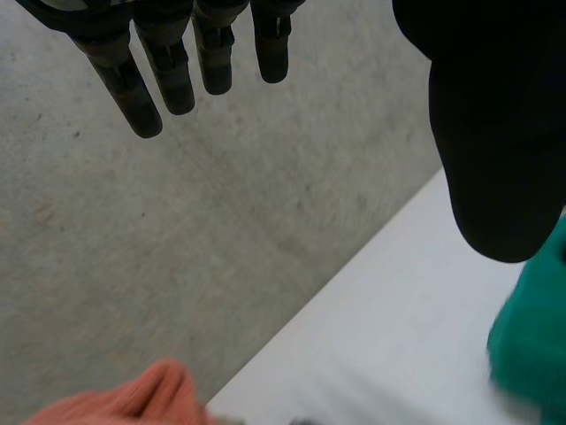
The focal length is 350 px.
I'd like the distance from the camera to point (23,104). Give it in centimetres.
Point (23,104) sits about 55.4 centimetres away.

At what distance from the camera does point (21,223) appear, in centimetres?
About 53.5 centimetres.

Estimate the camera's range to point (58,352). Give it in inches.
About 21.0 inches.

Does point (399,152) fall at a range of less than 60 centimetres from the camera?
Nope.

